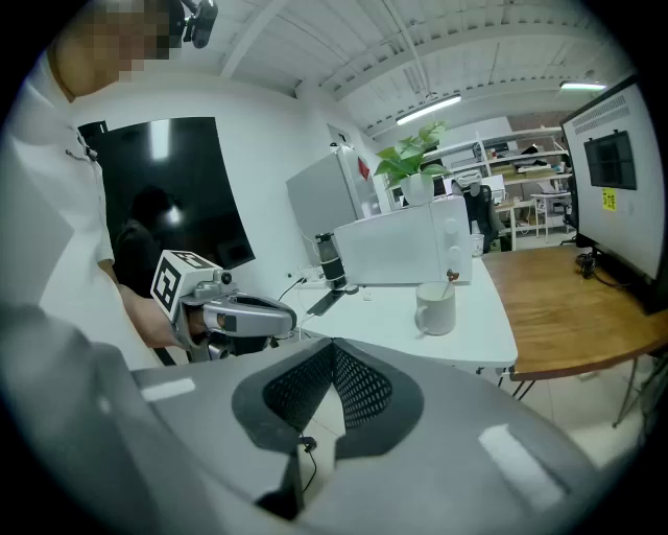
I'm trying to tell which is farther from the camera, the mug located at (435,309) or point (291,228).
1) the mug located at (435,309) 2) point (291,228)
2) point (291,228)

